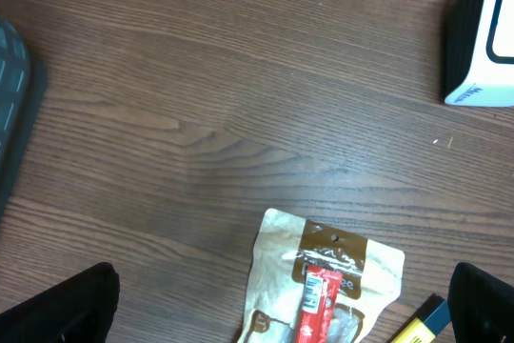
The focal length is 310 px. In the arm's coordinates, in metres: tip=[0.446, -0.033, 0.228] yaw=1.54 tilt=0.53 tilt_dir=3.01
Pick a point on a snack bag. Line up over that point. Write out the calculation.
Snack bag: pixel (298, 243)
Where the gripper would land: (266, 219)
Error right in the image ≈ 0.033 m
Error up in the image ≈ -0.023 m
Image right, in the arm's axes = (cos(yaw), sin(yaw)) = (cos(1.54), sin(1.54)) = (0.031, 1.000)
Image up, in the arm's axes = (-sin(yaw), cos(yaw)) = (-1.000, 0.031)
Move = error right × image right + error up × image up = 0.033 × (0.031, 1.000) + (-0.023) × (-1.000, 0.031) = (0.024, 0.032) m
Goal = tip + move = (0.446, -0.033) + (0.024, 0.032) = (0.470, -0.001) m
Distance to move = √(0.024² + 0.032²) = 0.040 m
Lined up already (within 0.02 m)? 0.040 ≥ 0.02, so no
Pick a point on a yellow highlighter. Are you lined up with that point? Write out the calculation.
Yellow highlighter: pixel (423, 329)
Where the gripper would land: (266, 219)
Error right in the image ≈ 0.160 m
Error up in the image ≈ -0.109 m
Image right, in the arm's axes = (cos(yaw), sin(yaw)) = (cos(1.54), sin(1.54)) = (0.031, 1.000)
Image up, in the arm's axes = (-sin(yaw), cos(yaw)) = (-1.000, 0.031)
Move = error right × image right + error up × image up = 0.160 × (0.031, 1.000) + (-0.109) × (-1.000, 0.031) = (0.114, 0.157) m
Goal = tip + move = (0.446, -0.033) + (0.114, 0.157) = (0.560, 0.124) m
Distance to move = √(0.114² + 0.157²) = 0.194 m
Lined up (within 0.02 m)? 0.194 ≥ 0.02, so no
